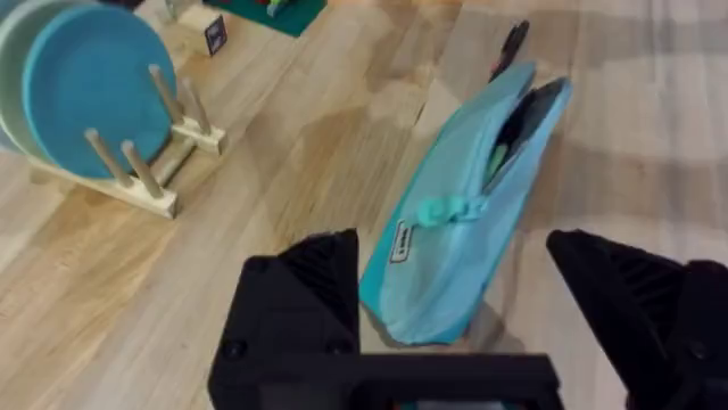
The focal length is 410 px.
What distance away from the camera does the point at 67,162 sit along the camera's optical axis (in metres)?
0.265

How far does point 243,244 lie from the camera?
0.311 metres

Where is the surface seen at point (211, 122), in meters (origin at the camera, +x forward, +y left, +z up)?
(0.364, 0.132, 0.076)

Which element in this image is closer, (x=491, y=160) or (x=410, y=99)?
(x=491, y=160)

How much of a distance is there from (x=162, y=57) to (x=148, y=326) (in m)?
0.193

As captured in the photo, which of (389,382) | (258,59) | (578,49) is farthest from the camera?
(578,49)

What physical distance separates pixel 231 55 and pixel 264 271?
335mm

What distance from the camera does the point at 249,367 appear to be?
4.03 inches

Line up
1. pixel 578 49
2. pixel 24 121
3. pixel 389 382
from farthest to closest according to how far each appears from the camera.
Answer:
pixel 578 49
pixel 24 121
pixel 389 382

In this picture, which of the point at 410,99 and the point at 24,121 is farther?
the point at 410,99

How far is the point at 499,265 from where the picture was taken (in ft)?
1.052

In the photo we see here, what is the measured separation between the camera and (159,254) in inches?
11.83

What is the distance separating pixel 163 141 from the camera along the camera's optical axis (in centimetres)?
33.7

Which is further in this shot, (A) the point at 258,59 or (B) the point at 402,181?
(A) the point at 258,59

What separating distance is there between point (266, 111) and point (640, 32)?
45.0 centimetres

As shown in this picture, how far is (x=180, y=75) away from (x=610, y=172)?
16.00 inches

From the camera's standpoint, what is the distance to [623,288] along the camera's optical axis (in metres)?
0.131

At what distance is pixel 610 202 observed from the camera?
1.185 feet

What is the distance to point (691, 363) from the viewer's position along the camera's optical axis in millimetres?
100

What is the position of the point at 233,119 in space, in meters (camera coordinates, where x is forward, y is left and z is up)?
(0.368, 0.113, 0.080)

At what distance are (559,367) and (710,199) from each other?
9.04 inches

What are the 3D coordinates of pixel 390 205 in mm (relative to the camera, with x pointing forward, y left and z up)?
(339, -24, 3)

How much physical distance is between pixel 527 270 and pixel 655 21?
0.407 m
